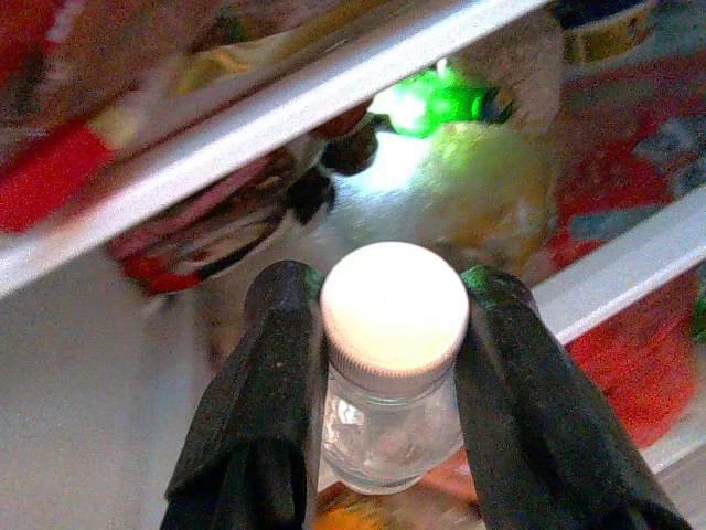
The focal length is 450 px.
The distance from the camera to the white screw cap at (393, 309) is 84 millimetres.
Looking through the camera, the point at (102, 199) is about 120 millimetres away.
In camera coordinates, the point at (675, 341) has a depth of 323 millimetres.
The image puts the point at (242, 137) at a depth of 122 millimetres.
